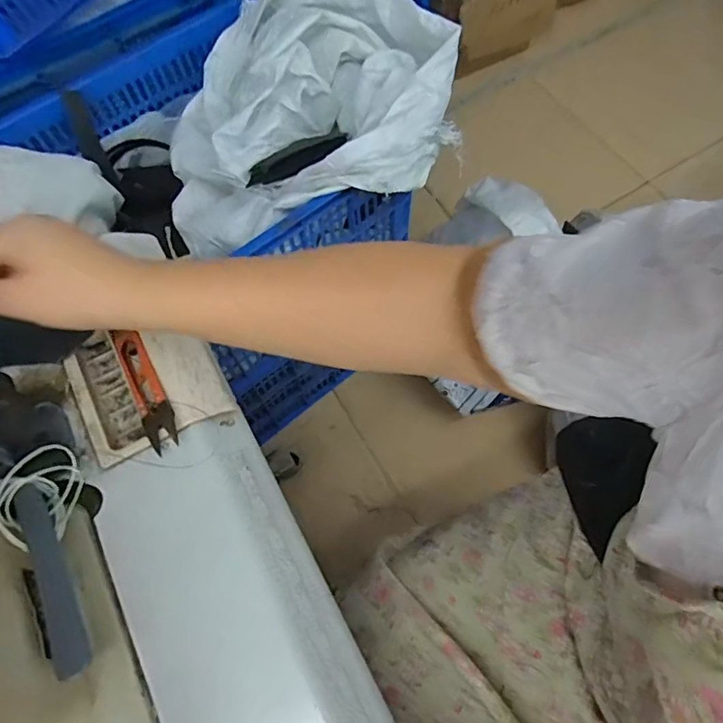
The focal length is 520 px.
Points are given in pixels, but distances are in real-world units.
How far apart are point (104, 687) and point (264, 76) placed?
646 mm

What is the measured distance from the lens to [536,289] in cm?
25.8

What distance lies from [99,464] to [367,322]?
0.741 ft

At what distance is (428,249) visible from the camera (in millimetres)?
331

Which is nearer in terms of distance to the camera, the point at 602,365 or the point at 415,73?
the point at 602,365

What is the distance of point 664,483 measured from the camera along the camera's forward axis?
23.9 cm

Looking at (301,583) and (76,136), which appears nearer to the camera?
(301,583)

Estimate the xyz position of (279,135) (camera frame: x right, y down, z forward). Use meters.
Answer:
(-0.113, -0.313, 0.722)

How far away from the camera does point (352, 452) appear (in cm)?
109.9

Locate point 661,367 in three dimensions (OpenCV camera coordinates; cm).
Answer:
(12.5, 0.2, 21.6)

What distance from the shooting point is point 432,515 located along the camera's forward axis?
106.6 centimetres

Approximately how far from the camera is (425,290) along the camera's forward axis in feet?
1.067

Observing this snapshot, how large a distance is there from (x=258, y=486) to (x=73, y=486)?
0.431ft

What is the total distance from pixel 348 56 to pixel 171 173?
0.301 metres

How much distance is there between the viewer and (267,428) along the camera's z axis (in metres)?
1.048

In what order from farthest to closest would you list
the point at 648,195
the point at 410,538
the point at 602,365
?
the point at 648,195, the point at 410,538, the point at 602,365

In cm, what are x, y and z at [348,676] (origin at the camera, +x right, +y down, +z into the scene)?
(-0.8, 20.8, 34.4)

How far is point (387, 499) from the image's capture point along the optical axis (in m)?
1.074

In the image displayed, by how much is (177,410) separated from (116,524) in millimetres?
89

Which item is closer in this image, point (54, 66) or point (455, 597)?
point (455, 597)

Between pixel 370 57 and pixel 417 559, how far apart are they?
622 mm

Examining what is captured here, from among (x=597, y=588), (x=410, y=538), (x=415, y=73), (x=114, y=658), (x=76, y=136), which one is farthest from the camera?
(x=76, y=136)

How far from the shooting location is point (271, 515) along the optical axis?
15.06 inches
